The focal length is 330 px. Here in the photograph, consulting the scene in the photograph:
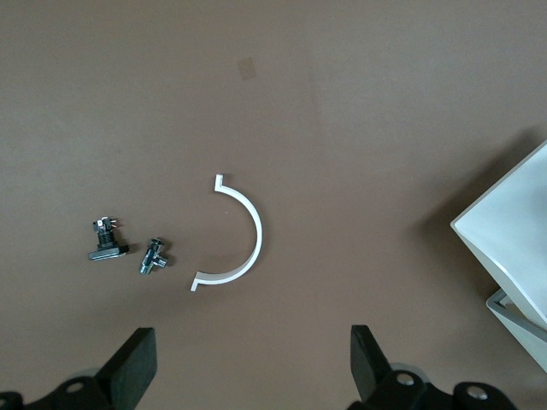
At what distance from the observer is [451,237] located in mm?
560

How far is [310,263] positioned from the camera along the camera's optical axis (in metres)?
0.557

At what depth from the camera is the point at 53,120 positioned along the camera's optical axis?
19.87 inches

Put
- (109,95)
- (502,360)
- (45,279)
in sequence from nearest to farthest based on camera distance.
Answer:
(109,95)
(45,279)
(502,360)

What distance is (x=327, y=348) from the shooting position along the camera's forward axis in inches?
22.97

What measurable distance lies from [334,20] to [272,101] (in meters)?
0.151

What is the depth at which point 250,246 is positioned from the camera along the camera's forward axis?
21.58 inches

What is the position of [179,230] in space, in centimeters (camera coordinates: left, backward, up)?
(15.8, -53.9, -3.5)

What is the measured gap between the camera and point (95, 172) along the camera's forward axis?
20.47 inches

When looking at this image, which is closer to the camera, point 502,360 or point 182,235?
point 182,235

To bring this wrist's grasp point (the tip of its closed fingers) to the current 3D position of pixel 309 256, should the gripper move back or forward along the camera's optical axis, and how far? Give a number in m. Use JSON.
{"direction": "forward", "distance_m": 0.391}

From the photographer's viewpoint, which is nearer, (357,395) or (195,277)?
(195,277)

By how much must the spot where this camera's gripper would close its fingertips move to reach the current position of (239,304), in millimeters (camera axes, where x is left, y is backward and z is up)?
(52, -400, -101)

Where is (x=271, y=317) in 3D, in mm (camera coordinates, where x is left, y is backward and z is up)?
(8, -570, -187)

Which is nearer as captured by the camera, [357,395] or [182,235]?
[182,235]

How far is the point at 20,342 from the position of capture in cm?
56.1

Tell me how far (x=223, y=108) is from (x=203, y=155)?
0.255ft

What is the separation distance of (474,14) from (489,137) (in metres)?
0.188

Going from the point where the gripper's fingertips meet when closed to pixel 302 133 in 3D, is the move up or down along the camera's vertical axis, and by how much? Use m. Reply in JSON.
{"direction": "up", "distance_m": 0.181}

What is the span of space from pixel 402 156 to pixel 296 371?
0.414 metres

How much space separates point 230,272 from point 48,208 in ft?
1.014

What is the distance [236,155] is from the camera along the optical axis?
0.524 metres

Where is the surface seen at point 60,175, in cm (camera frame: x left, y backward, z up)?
(34.1, -51.9, 5.2)

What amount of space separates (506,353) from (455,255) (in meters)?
0.216

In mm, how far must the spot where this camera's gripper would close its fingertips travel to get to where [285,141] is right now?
397

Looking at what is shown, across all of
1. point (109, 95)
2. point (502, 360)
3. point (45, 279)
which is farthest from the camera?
point (502, 360)

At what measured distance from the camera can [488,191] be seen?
1.612 feet
